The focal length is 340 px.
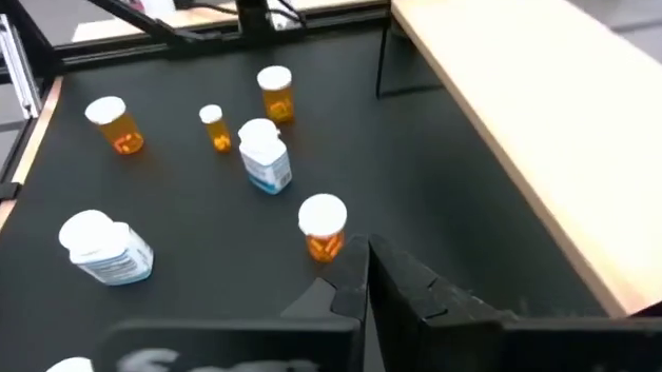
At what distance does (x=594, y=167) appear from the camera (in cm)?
24.4

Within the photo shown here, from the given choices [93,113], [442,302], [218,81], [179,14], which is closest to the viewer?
[442,302]

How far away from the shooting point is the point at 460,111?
50.0 centimetres

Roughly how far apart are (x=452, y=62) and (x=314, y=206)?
190 mm

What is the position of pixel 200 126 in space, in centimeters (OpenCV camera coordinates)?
(-18.9, -8.6, 49.6)

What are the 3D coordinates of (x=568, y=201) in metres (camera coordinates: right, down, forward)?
(0.159, 0.011, 0.226)

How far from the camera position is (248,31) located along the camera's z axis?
61.0cm

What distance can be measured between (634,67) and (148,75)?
651 mm

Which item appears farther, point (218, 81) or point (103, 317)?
point (218, 81)

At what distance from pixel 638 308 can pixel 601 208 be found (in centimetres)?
6.7

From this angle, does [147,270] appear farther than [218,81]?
No

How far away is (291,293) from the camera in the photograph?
1.127 ft

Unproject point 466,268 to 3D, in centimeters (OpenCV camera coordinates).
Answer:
(14.1, 8.6, 35.4)

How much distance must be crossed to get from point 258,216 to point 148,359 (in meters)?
0.372

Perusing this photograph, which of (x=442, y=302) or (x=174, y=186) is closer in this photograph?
(x=442, y=302)

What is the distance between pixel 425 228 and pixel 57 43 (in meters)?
0.705

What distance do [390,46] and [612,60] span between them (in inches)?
13.84

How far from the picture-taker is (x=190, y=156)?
18.17 inches

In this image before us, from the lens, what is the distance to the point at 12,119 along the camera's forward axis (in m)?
0.536

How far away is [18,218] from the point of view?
1.343 feet

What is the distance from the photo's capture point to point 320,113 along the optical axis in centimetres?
50.7

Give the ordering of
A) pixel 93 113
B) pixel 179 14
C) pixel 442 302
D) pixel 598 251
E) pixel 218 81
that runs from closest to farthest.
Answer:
pixel 442 302
pixel 598 251
pixel 93 113
pixel 218 81
pixel 179 14

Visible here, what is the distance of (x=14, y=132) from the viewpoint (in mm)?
522
